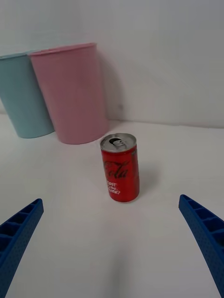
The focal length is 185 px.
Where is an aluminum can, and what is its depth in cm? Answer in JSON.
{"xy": [119, 167], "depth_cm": 25.6}
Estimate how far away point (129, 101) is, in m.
0.530
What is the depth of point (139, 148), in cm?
42.8
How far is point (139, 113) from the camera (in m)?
0.535
